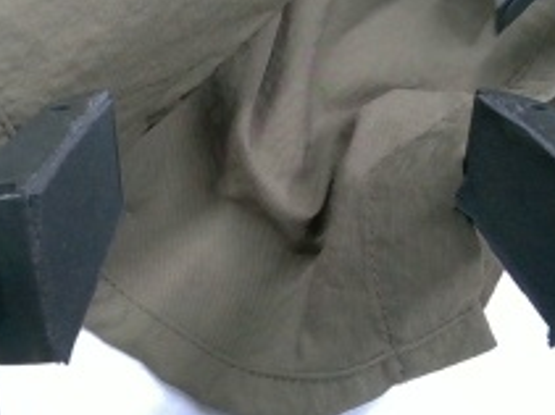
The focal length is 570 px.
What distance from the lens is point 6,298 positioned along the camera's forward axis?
0.231ft

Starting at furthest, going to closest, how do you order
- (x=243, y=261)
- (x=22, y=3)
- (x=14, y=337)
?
(x=243, y=261) → (x=22, y=3) → (x=14, y=337)

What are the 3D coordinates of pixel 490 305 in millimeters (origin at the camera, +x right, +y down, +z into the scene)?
(58, 27, 160)

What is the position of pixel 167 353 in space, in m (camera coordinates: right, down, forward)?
(-0.025, 0.032, 0.129)

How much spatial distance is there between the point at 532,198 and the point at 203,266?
0.260ft

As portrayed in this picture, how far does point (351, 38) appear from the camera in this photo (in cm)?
18.5

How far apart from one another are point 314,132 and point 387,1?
0.07 metres

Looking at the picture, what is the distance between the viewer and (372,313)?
0.416ft

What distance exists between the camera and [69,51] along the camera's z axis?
0.12 m

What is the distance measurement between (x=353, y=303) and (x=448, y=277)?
0.069ft

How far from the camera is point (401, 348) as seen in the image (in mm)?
126

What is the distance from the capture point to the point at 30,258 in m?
0.07

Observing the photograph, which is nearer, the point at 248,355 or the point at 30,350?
the point at 30,350

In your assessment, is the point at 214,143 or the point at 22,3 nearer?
the point at 22,3

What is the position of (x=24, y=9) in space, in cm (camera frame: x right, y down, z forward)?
(-5.4, -4.2, 11.7)

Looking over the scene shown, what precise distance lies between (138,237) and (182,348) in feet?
0.09

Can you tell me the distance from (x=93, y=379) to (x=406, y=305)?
0.07 m

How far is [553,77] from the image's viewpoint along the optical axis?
0.20 m

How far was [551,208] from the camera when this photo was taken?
0.261 ft

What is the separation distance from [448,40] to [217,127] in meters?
0.09

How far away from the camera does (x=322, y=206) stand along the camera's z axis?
147mm

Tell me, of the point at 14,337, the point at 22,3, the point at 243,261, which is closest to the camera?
the point at 14,337

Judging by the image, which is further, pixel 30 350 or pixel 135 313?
pixel 135 313
